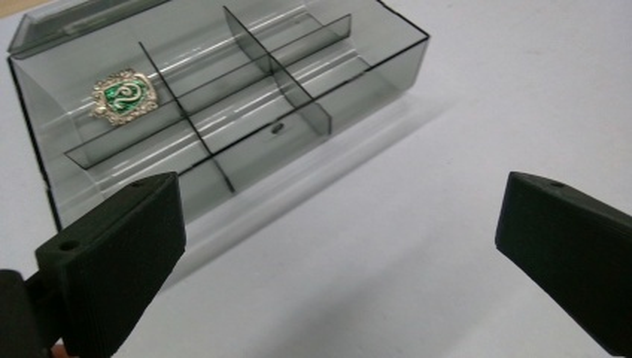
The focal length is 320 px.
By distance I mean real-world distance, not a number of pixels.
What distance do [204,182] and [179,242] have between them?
2.24 inches

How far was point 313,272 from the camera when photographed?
150mm

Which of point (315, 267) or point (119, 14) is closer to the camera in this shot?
point (315, 267)

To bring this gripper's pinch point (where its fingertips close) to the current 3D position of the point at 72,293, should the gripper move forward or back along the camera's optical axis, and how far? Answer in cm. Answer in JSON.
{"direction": "back", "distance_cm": 6.0}

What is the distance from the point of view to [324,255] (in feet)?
0.503

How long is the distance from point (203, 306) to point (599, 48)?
28.8 centimetres

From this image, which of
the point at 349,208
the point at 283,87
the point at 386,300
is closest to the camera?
the point at 386,300

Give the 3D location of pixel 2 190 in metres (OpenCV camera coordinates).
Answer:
(-0.174, 0.006, 0.178)

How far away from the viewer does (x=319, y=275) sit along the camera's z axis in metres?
0.149

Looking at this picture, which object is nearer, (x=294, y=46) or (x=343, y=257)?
(x=343, y=257)

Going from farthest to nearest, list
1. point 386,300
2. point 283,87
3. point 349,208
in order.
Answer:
point 283,87
point 349,208
point 386,300

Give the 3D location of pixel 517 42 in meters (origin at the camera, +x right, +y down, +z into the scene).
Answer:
(0.138, -0.094, 0.219)

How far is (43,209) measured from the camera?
0.171m

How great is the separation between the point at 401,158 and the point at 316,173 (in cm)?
4.8

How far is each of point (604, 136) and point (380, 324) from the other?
0.541 feet

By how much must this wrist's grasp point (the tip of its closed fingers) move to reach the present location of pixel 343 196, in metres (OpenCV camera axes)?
(0.005, 0.001, 0.055)

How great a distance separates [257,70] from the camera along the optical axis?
0.633ft

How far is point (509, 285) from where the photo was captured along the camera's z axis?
14.3 cm

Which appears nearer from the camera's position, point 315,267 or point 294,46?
point 315,267

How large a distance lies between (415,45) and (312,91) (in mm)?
69

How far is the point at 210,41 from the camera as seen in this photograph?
0.745 ft

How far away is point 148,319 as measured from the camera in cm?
14.3

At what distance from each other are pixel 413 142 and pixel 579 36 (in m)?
0.151

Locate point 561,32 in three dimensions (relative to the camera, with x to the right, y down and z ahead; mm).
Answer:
(170, -102, 223)

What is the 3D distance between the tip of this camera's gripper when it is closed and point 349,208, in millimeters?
52

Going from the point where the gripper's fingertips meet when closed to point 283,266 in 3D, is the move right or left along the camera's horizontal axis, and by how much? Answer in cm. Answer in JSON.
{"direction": "left", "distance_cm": 2.5}

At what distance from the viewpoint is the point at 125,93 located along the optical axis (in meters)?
0.204
